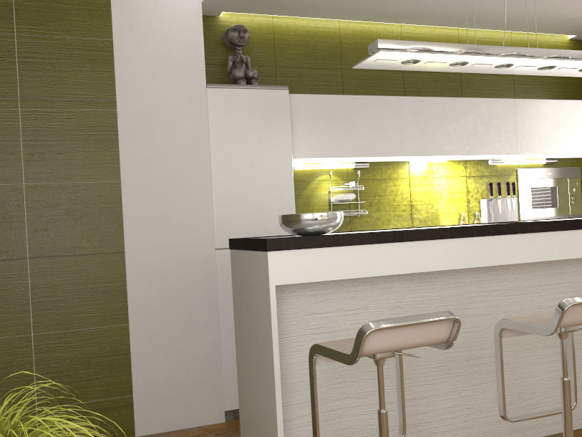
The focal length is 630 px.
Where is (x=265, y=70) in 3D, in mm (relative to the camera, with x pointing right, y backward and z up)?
(-178, -4548, 1054)

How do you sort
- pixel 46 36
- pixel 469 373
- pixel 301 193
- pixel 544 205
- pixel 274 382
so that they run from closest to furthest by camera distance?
1. pixel 274 382
2. pixel 469 373
3. pixel 46 36
4. pixel 301 193
5. pixel 544 205

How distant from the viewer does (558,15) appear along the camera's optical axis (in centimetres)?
479

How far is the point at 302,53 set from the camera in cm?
465

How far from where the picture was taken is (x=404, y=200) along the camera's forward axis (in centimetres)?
489

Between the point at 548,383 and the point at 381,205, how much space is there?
1911 millimetres

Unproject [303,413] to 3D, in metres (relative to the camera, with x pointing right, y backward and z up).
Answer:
(0.06, -2.86, -0.88)

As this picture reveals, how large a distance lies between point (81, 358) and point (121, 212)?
86 cm

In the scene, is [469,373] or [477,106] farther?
[477,106]

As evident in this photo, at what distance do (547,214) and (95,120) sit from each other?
12.2 feet

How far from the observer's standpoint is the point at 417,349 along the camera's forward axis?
10.1 ft

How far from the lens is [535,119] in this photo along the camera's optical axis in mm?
4910

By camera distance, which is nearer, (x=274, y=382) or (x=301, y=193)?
(x=274, y=382)

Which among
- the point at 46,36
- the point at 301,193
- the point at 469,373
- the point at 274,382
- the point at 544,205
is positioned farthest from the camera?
the point at 544,205

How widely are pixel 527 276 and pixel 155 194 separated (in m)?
2.16

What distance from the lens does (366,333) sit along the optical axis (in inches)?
79.6

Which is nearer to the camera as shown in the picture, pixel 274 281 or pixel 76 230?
pixel 274 281

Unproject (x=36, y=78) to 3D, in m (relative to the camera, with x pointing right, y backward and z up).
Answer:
(-1.42, -3.61, 0.78)

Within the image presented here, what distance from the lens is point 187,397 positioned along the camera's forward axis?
12.6 ft

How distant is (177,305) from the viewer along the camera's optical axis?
3.83 meters

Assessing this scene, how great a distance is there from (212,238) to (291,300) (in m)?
1.18

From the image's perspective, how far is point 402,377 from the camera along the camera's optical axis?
8.31 ft

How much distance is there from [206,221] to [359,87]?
1692 millimetres
